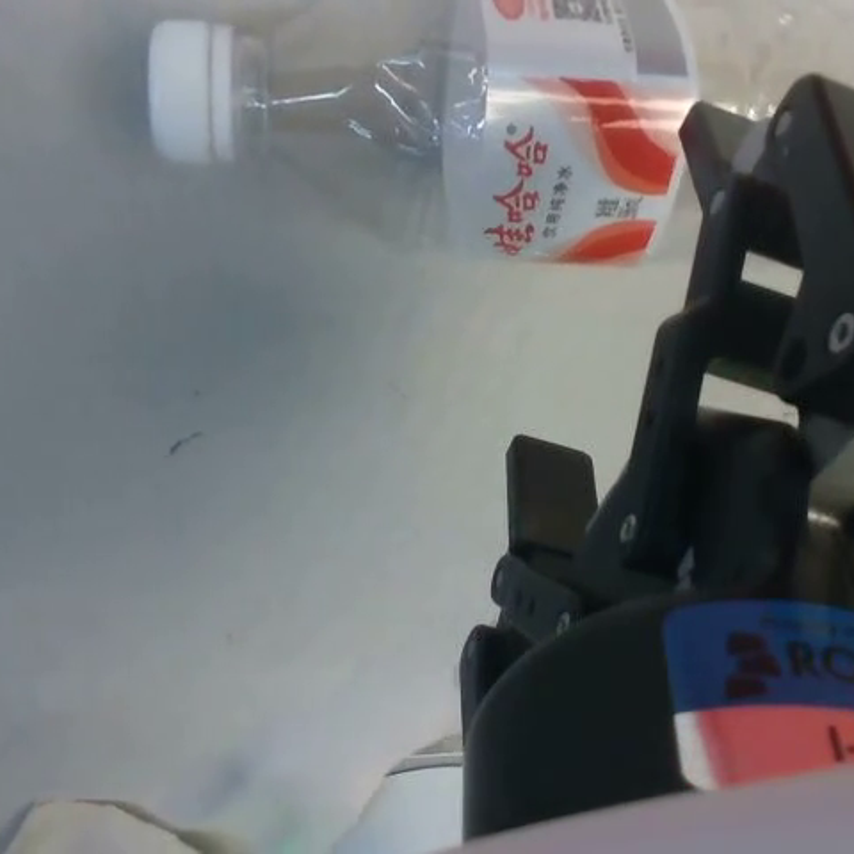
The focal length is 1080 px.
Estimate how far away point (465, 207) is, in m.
0.253
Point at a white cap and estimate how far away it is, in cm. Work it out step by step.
Pixel: (189, 52)
Opposite edges: (150, 92), (232, 90)
Apparent span = √((232 - 150)² + (92 - 90)²) = 82 px
True span ≈ 1.8 cm
Depth = focal length × true span / apparent span = 1080 × 1.8 / 82 = 23.7 cm
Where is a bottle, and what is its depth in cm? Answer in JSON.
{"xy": [486, 128], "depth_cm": 23.9}
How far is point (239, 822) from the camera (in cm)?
58.1
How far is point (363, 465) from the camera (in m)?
0.406
